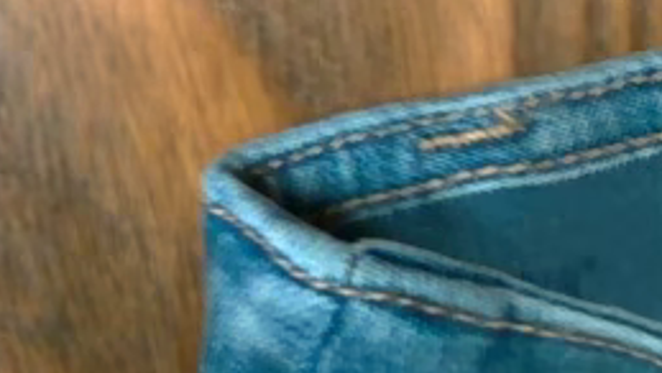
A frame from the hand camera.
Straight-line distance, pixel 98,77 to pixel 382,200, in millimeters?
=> Around 30 millimeters.
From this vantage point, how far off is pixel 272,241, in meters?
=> Pixel 272,241 sits about 0.079 meters away.
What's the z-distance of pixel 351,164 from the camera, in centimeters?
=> Estimated at 8.6 centimeters.
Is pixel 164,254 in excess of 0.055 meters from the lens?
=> yes
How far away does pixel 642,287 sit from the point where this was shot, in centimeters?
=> Pixel 642,287 sits about 9.1 centimeters away.
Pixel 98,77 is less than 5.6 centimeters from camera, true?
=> no
